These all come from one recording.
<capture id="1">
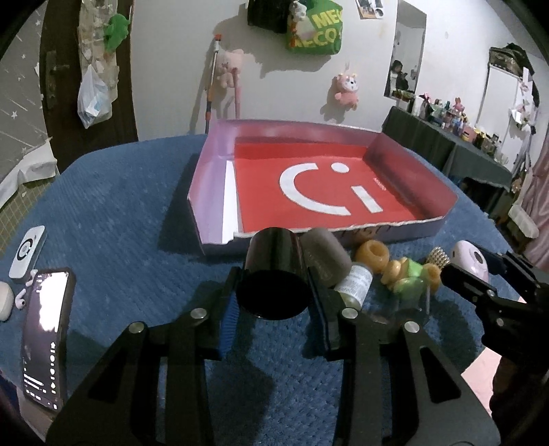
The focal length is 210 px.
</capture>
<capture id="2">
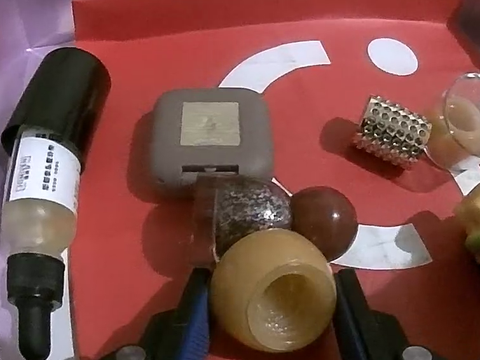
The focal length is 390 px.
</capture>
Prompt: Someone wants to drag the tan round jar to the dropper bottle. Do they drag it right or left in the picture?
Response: left

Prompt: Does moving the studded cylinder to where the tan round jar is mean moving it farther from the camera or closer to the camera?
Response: closer

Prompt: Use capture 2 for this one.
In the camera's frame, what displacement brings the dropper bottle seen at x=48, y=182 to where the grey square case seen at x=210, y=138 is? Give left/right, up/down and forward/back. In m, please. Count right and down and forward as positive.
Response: [0.052, -0.016, 0.027]

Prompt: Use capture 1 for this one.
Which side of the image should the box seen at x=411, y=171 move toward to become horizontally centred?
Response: left

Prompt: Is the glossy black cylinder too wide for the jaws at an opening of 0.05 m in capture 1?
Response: No.

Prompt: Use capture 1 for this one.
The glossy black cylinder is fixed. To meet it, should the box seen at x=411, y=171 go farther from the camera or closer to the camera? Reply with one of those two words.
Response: closer

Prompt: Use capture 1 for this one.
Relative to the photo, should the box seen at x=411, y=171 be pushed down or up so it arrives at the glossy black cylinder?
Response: down

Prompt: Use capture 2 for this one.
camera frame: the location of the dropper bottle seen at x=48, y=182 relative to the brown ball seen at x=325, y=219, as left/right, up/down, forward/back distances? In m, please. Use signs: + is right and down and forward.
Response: [-0.092, -0.012, -0.009]

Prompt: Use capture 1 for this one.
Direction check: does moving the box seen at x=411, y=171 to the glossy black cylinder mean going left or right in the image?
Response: left

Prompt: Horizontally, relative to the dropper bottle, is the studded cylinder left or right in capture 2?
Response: right

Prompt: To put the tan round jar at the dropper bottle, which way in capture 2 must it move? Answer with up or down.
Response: up

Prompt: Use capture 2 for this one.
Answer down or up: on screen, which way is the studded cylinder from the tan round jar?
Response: up

